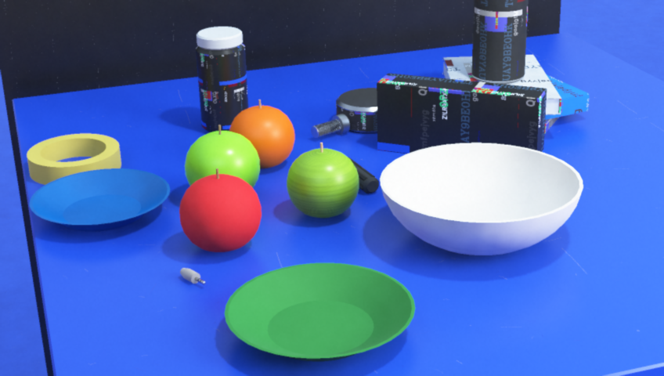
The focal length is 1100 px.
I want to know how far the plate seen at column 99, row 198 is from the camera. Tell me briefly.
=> About 3.9 feet from the camera.
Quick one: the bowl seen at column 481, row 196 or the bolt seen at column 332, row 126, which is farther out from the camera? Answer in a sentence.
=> The more distant is the bolt.
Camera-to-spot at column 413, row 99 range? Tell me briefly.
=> 4.2 feet, roughly.
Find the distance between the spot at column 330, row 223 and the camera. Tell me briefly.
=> 3.7 feet from the camera.
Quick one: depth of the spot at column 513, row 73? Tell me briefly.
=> Approximately 4.4 feet.
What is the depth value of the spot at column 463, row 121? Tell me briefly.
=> Roughly 4.1 feet from the viewpoint.
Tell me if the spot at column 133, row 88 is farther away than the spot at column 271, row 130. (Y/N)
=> Y.
